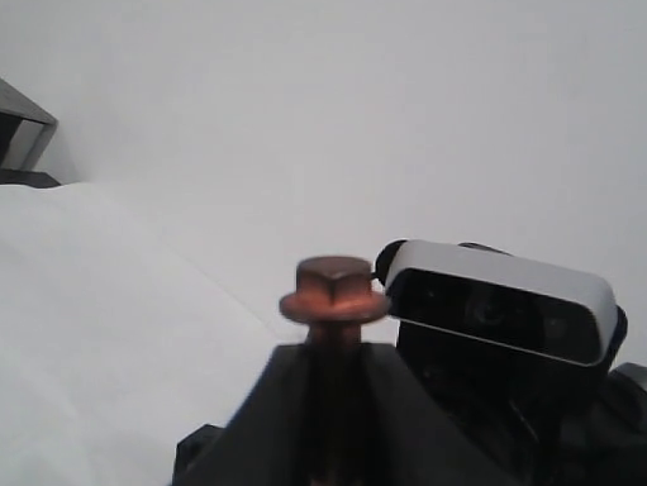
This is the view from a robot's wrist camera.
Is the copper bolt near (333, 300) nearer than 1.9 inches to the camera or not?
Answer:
Nope
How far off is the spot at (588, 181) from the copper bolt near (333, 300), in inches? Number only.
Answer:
25.6
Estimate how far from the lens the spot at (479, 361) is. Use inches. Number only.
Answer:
9.2
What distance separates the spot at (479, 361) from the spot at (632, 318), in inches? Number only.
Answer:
20.4
